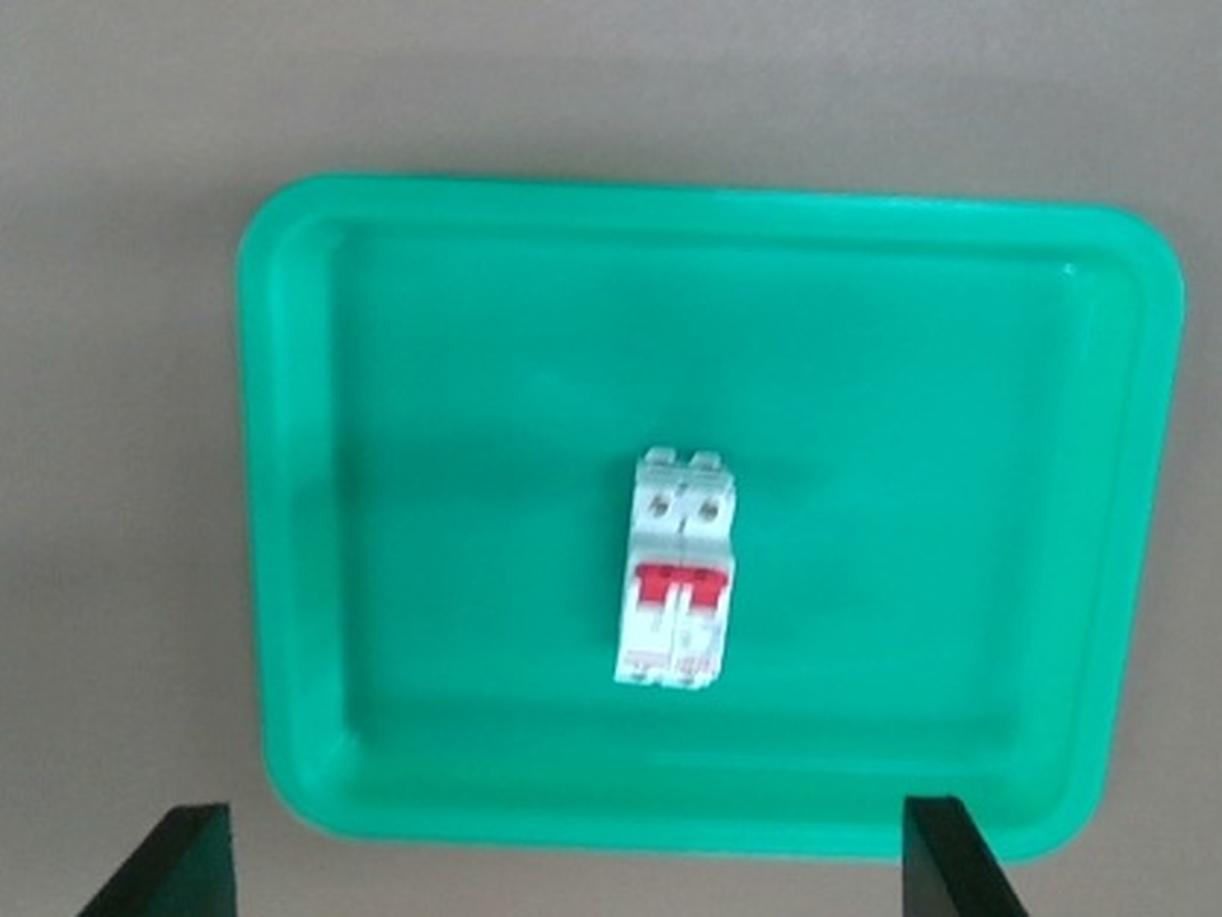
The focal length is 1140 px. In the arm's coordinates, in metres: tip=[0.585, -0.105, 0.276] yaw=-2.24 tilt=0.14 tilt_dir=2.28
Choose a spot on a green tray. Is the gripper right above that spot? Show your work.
Green tray: at (924, 385)
Going straight down, the gripper lands at: (626, 378)
Error right in the picture ≈ 0.114 m
Error up in the picture ≈ -0.003 m
Picture right, in the arm's axes = (cos(yaw), sin(yaw)) = (cos(-2.24), sin(-2.24)) = (-0.620, -0.784)
Picture up, in the arm's axes = (-sin(yaw), cos(yaw)) = (0.784, -0.620)
Move = error right · picture right + error up · picture up = 0.114 · (-0.620, -0.784) + (-0.003) · (0.784, -0.620) = (-0.073, -0.088) m
New position = tip + move = (0.585, -0.105) + (-0.073, -0.088) = (0.512, -0.193) m
Distance to move = √((-0.073)² + (-0.088)²) = 0.114 m
Lined up (within 0.02 m)? 0.114 ≥ 0.02, so no
